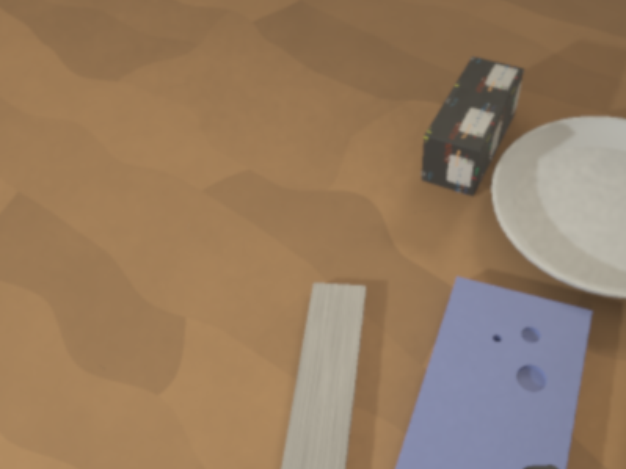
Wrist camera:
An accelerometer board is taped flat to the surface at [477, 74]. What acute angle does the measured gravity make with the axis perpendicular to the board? around 0 degrees
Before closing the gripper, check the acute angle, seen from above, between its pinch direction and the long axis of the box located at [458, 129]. around 60 degrees
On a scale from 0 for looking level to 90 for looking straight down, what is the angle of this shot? around 50 degrees
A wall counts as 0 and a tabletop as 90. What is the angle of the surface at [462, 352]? around 90 degrees
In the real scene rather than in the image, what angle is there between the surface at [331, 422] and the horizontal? around 0 degrees
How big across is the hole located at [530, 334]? around 0.4 inches
